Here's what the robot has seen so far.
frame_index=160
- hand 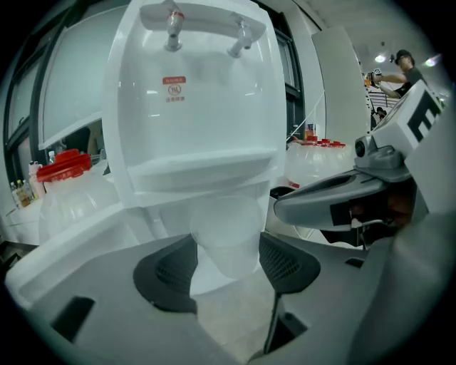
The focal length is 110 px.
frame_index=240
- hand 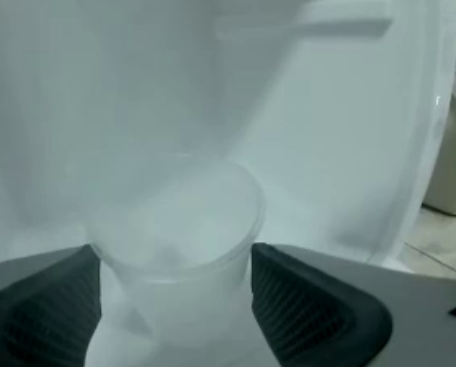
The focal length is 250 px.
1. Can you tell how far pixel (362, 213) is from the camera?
6.2 inches.
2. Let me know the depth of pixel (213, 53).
7.5 inches.
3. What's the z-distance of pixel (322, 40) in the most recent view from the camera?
5.0 inches.
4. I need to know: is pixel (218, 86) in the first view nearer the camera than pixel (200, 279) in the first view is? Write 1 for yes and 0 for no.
1
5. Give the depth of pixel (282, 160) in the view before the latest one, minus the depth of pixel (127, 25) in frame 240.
2.6 inches.
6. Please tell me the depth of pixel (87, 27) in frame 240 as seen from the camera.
5.0 inches.
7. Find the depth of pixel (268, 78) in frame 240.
6.6 inches.
